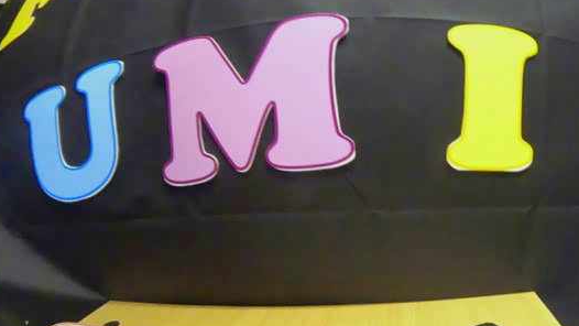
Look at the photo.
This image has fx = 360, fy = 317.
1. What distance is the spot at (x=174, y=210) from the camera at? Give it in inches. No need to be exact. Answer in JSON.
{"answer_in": 26}
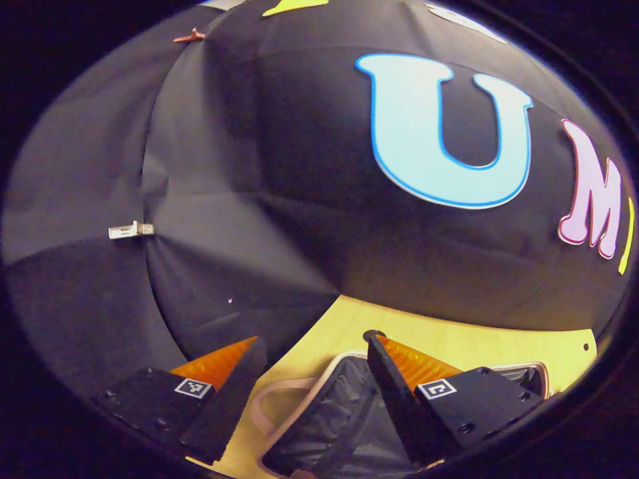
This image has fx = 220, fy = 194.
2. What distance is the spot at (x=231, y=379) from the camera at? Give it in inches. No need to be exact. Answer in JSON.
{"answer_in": 3}
